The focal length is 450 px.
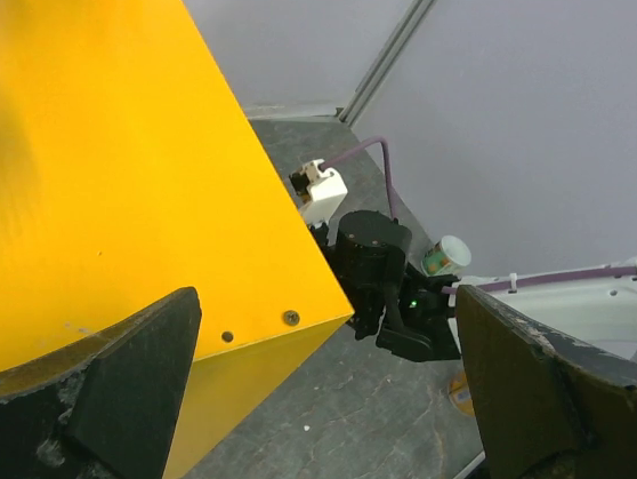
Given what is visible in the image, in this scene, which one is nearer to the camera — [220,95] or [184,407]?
[184,407]

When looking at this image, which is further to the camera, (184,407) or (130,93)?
(130,93)

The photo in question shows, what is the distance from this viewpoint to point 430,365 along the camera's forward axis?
2.314 ft

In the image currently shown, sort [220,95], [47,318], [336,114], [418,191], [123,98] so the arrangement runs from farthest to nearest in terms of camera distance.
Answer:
[336,114] > [418,191] > [220,95] > [123,98] > [47,318]

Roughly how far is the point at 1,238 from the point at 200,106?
0.135m

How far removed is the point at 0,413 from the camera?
2.49 inches

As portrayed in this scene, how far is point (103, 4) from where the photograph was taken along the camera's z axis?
28.3 centimetres

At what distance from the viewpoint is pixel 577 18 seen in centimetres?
69.4

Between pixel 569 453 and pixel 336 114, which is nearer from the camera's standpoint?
pixel 569 453

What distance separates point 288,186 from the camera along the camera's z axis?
31.79 inches

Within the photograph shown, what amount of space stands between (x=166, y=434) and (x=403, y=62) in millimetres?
963

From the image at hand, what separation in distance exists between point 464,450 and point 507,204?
0.450 m

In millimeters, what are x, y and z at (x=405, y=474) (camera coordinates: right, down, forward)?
(113, 303, 568)

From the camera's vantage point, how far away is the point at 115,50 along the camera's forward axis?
0.261 meters

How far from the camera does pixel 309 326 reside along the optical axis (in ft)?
0.673

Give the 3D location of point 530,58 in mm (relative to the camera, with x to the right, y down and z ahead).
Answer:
(369, -315, 758)

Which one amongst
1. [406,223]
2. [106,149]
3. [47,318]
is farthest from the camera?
[406,223]

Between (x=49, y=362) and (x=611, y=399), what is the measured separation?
100 millimetres

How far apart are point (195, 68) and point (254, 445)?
406 mm

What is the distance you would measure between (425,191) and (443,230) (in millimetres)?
94

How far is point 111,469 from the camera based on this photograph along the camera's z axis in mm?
92

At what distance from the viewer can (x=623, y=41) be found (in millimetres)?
654

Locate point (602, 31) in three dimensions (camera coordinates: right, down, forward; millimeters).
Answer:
(442, -324, 671)
